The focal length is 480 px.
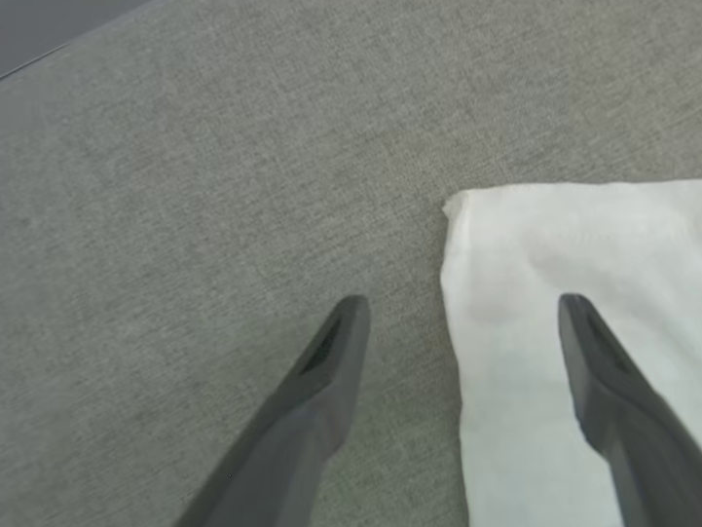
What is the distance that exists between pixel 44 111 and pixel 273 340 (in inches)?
4.24

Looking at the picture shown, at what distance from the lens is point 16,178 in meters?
0.168

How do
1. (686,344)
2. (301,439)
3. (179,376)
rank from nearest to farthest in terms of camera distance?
(301,439) < (686,344) < (179,376)

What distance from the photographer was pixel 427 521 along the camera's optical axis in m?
0.134

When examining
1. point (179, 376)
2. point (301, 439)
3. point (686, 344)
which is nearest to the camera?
point (301, 439)

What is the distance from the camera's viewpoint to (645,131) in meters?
0.134

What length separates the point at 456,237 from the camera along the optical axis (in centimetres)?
13.7

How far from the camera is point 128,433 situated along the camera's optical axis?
0.149m

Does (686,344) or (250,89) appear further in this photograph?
(250,89)

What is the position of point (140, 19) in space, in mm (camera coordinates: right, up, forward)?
(-70, 82, 175)

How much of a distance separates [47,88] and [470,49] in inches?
5.48

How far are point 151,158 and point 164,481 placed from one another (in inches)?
3.81

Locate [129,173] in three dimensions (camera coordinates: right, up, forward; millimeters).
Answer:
(-67, 27, 160)

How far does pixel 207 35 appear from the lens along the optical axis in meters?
0.166

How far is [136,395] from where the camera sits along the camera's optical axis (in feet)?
0.492

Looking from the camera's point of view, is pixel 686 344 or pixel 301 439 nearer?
pixel 301 439

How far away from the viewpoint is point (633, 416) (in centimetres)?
6.6

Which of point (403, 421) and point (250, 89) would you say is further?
point (250, 89)

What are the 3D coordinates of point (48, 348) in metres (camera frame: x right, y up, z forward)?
(-0.089, -0.025, 0.156)

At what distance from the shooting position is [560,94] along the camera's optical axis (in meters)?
0.139

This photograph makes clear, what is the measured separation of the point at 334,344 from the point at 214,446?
0.074 meters

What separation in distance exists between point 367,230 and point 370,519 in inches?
3.35

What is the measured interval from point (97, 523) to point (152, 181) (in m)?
0.102
